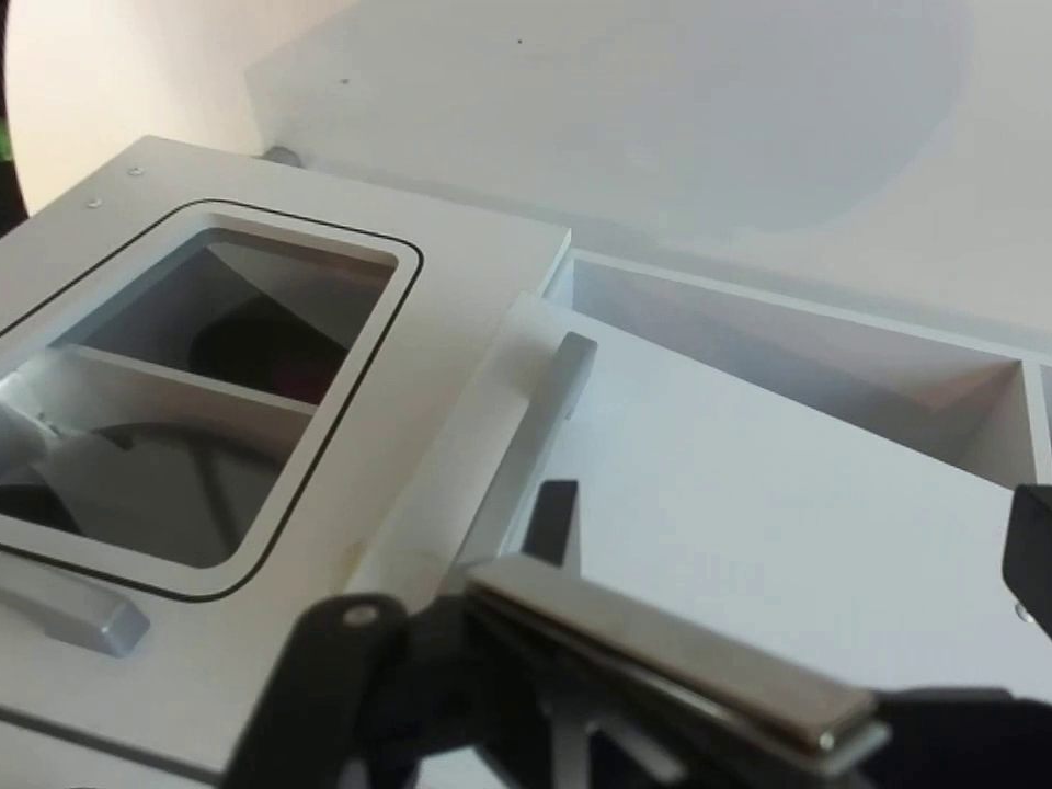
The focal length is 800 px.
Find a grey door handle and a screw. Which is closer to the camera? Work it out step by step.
Grey door handle: pixel (83, 615), depth ≈ 24.1 cm
Screw: pixel (361, 615), depth ≈ 10.1 cm
Depths: 10.1 < 24.1
Answer: screw
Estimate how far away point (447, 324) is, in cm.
37.1
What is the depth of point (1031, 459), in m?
0.364
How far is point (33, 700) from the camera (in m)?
0.241
